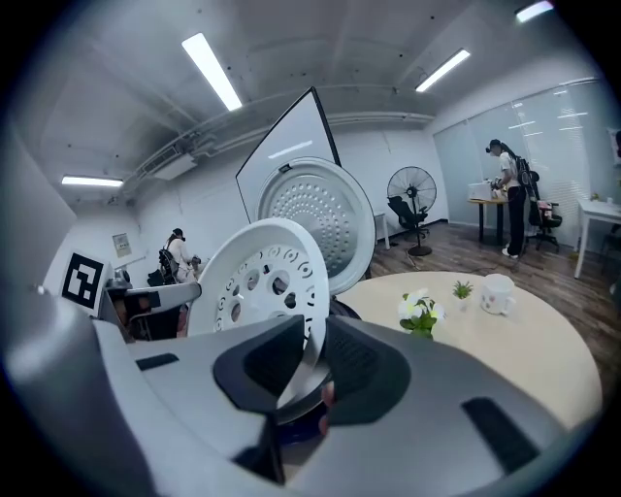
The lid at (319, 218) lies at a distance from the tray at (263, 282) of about 14.5 cm.
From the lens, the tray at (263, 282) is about 16.4 cm away.
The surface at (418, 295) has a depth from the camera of 29.2 cm.
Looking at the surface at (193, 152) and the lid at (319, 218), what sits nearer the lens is the lid at (319, 218).
